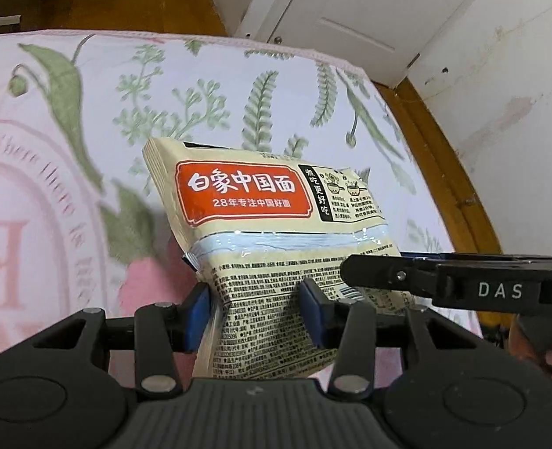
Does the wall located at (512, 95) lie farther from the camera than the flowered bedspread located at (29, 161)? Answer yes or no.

Yes

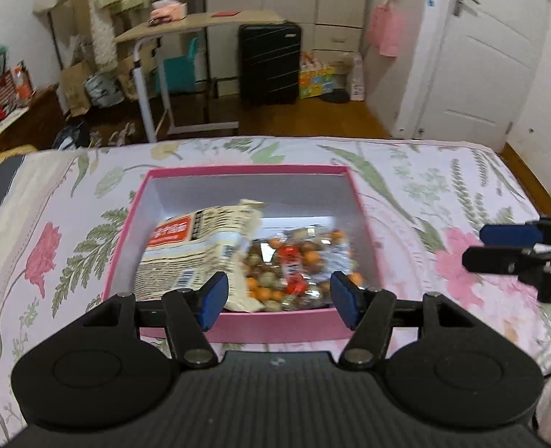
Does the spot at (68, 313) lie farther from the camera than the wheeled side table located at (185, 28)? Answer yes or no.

No

